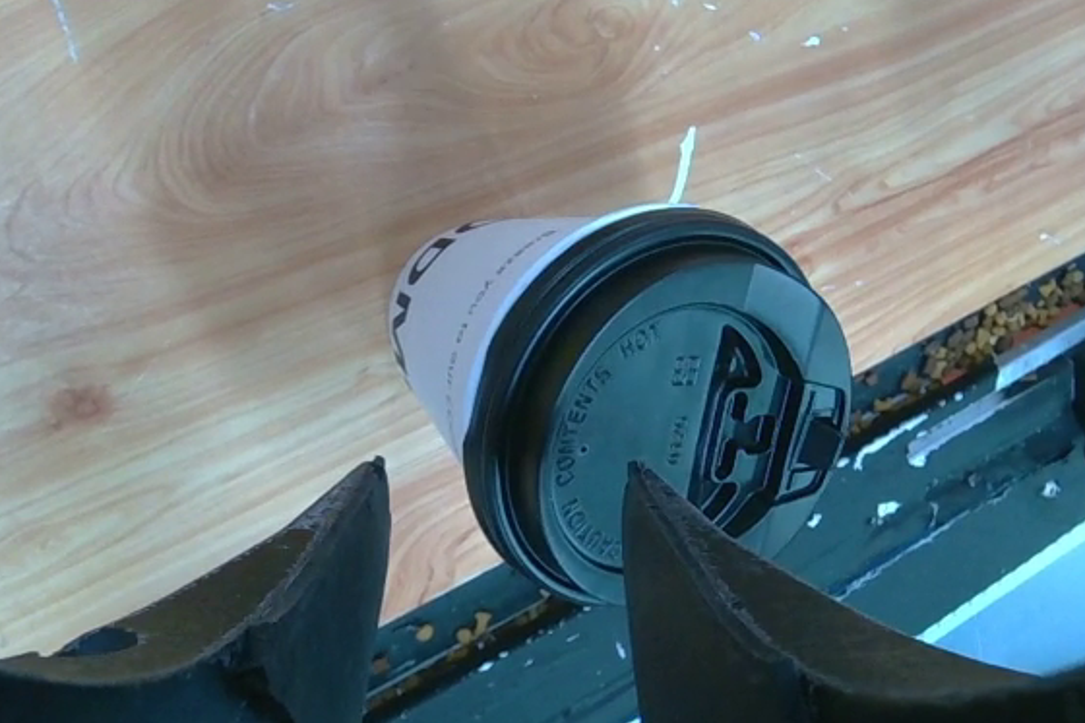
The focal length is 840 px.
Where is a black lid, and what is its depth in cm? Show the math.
Location: (665, 355)
Edge pixels: (466, 460), (843, 341)
Apparent size = √((843 - 466)² + (460 - 341)²) = 395 px
Physical size ≈ 8.3 cm
Depth = focal length · physical size / apparent size = 840 · 8.3 / 395 = 17.7 cm
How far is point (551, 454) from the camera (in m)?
0.16
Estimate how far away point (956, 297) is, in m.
0.37
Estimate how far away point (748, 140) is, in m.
0.30
